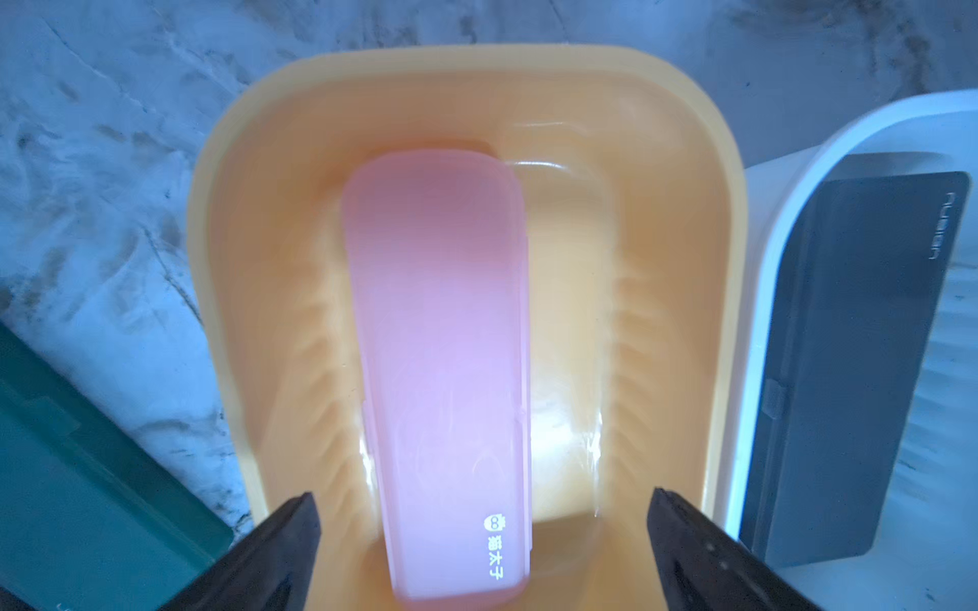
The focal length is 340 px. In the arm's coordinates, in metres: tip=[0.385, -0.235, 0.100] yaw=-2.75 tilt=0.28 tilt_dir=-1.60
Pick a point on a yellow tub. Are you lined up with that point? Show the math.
Yellow tub: at (222, 266)
Going straight down, the gripper lands at: (467, 405)
Gap right in the image ≈ -0.073 m
Gap up in the image ≈ 0.062 m
Image right, in the arm's axes = (cos(yaw), sin(yaw)) = (cos(-2.75), sin(-2.75)) = (-0.924, -0.382)
Image up, in the arm's axes = (-sin(yaw), cos(yaw)) = (0.382, -0.924)
Move = gap right × image right + gap up × image up = -0.073 × (-0.924, -0.382) + 0.062 × (0.382, -0.924) = (0.091, -0.029) m
Target = tip + move = (0.385, -0.235) + (0.091, -0.029) = (0.476, -0.264) m
Distance to move = √(0.091² + (-0.029)²) = 0.096 m
Lined up (within 0.02 m)? 0.096 ≥ 0.02, so no
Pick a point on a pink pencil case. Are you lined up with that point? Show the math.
Pink pencil case: at (439, 344)
Going straight down, the gripper lands at: (467, 405)
Gap right in the image ≈ -0.012 m
Gap up in the image ≈ 0.027 m
Image right, in the arm's axes = (cos(yaw), sin(yaw)) = (cos(-2.75), sin(-2.75)) = (-0.924, -0.382)
Image up, in the arm's axes = (-sin(yaw), cos(yaw)) = (0.382, -0.924)
Move = gap right × image right + gap up × image up = -0.012 × (-0.924, -0.382) + 0.027 × (0.382, -0.924) = (0.021, -0.020) m
Target = tip + move = (0.385, -0.235) + (0.021, -0.020) = (0.406, -0.255) m
Distance to move = √(0.021² + (-0.020)²) = 0.029 m
Lined up (within 0.02 m)? 0.029 ≥ 0.02, so no
